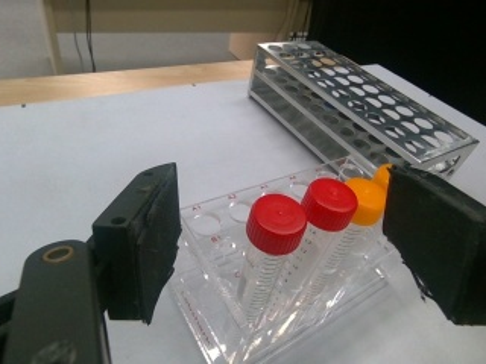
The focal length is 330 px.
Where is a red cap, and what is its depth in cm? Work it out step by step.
Position in the image: (277, 223)
Edge pixels: (269, 253), (283, 196)
Size in pixels = sqrt((283 - 269)^2 + (253 - 196)^2) = 59 px
Physical size ≈ 2.2 cm
Distance from the camera = focal length * physical size / size in pixels = 330 * 2.2 / 59 = 12.3 cm
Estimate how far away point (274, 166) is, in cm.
34.7
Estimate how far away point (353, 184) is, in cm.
14.7
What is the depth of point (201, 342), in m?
0.20
